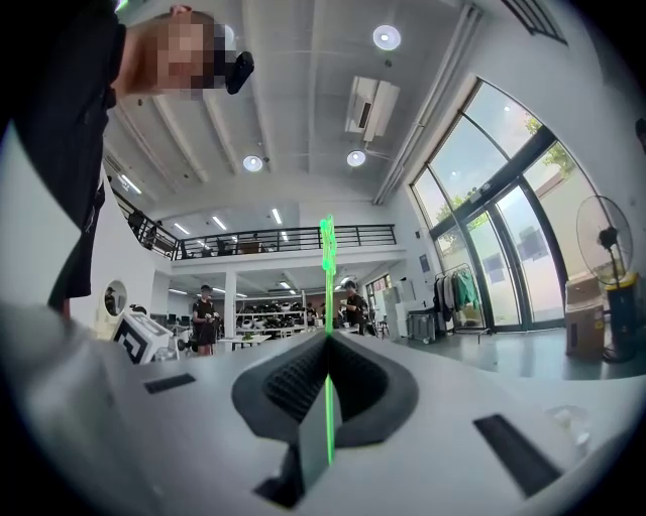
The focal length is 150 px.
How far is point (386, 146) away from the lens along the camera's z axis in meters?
4.24

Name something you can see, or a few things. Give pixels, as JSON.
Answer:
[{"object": "star stick", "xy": [326, 252]}]

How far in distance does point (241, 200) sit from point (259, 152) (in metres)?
1.89

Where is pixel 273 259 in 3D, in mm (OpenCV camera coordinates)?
(-1584, 119, 4193)

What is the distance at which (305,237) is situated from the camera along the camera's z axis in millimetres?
4868

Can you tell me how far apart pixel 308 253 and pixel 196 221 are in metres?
6.82

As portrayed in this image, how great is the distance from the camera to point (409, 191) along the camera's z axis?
14.127 ft

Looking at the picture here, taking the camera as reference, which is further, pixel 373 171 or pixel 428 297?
pixel 373 171

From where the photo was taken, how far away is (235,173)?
5.11m

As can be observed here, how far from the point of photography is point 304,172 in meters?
5.61

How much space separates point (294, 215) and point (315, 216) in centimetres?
182.7

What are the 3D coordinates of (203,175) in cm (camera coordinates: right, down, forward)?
(-516.3, -329.0, 480.2)

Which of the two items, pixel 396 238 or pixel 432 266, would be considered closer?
pixel 432 266

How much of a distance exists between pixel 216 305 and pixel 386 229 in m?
9.50

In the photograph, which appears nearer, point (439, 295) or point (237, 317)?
point (439, 295)

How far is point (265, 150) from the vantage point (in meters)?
4.33

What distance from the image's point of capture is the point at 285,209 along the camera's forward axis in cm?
631.1

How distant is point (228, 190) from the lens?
16.988 ft
